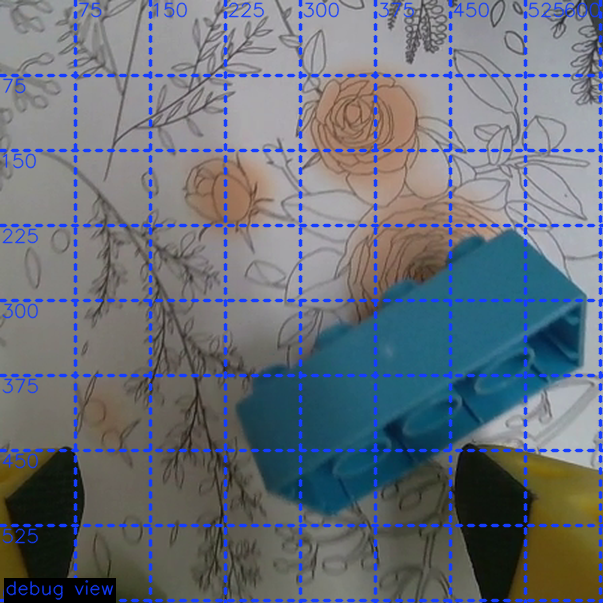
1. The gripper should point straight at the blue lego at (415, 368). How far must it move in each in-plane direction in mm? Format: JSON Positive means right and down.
{"right_mm": 26, "down_mm": -18}
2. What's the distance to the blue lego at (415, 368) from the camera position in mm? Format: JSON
{"estimate_mm": 91}
